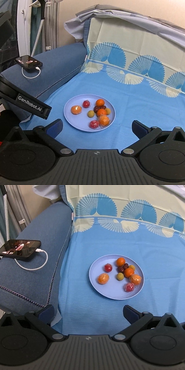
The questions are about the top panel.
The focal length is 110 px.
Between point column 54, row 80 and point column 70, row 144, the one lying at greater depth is point column 54, row 80.
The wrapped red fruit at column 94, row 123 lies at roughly 13.5 in from the camera.
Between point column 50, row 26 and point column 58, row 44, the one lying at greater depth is point column 58, row 44.
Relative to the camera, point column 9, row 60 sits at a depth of 67.0 in.
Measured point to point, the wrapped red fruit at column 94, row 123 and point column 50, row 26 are 39.7 in apart.
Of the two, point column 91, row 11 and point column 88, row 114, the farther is point column 91, row 11.
